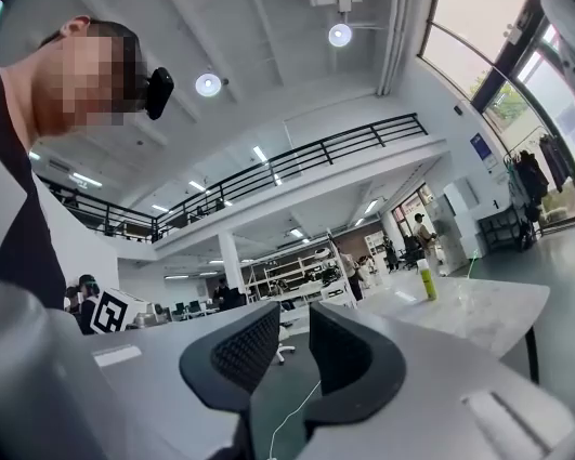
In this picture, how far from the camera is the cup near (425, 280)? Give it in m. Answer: 0.726 m.
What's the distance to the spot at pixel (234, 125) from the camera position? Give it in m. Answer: 4.079 m.
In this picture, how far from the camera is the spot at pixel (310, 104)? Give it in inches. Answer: 142.9 in.
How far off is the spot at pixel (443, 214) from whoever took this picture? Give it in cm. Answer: 293.8 cm.
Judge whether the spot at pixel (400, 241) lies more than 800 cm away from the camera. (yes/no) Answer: No.
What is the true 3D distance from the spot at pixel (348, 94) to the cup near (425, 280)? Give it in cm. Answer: 481.9 cm.
